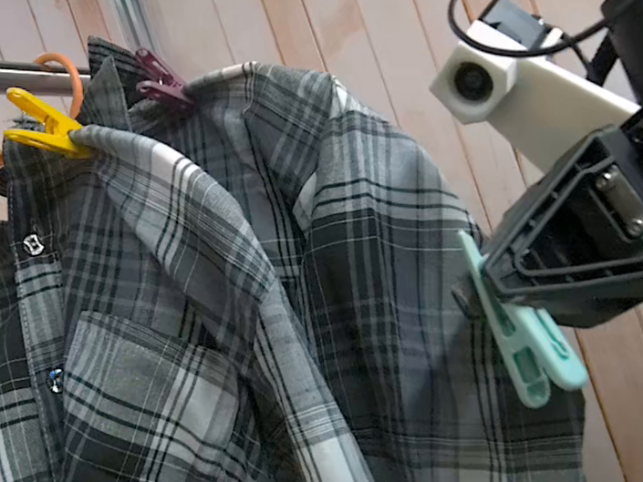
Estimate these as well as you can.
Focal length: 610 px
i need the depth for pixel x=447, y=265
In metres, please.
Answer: 0.340 m
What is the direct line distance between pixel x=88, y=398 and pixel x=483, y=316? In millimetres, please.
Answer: 206 mm
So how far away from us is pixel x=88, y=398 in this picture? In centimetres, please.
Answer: 29.9 cm
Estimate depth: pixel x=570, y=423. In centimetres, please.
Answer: 30.4 cm
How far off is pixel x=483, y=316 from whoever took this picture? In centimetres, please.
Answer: 31.9 cm
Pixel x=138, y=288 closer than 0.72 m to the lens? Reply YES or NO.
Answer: YES
